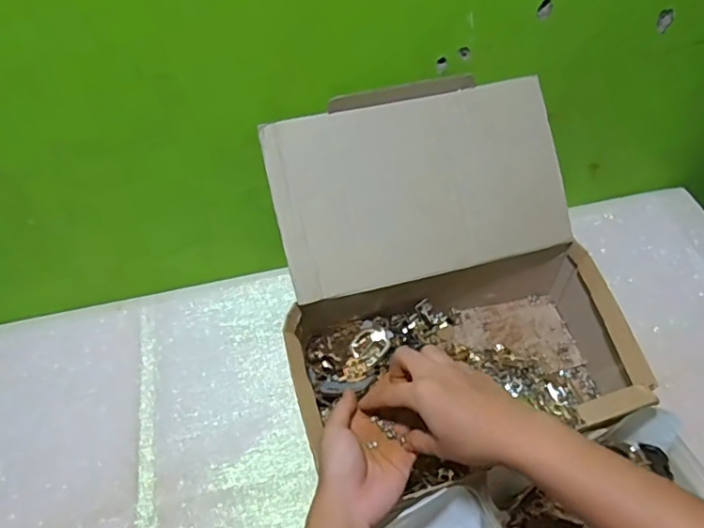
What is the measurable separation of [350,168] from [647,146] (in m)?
0.426

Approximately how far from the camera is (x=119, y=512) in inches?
22.52

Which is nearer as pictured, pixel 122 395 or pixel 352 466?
pixel 352 466

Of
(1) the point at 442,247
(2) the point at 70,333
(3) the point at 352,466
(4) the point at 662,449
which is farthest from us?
(2) the point at 70,333

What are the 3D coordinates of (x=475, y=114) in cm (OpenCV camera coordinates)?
(13.7, -16.6, 61.4)

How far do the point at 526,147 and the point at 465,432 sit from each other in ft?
1.153

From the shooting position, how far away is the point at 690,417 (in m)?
0.600

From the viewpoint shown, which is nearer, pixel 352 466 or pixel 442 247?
pixel 352 466

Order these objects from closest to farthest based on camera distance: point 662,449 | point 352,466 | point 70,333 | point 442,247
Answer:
1. point 352,466
2. point 662,449
3. point 442,247
4. point 70,333

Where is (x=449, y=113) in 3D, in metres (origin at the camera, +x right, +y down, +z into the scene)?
(0.109, -0.167, 0.614)

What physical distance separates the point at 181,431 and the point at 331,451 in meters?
0.248

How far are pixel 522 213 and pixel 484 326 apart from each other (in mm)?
148

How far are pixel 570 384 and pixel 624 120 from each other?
0.358 meters

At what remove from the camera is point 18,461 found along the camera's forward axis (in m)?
0.619

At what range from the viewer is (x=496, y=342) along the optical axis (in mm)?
665

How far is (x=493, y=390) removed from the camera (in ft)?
1.363

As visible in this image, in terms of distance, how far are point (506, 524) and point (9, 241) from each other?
594mm

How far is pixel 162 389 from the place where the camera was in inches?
25.77

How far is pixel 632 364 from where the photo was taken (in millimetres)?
523

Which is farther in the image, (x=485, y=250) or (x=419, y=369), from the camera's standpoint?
(x=485, y=250)

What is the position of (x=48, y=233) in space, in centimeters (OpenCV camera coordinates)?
(-33.2, -3.4, 63.5)

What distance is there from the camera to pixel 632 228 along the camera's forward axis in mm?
766

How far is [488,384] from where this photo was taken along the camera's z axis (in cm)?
41.8
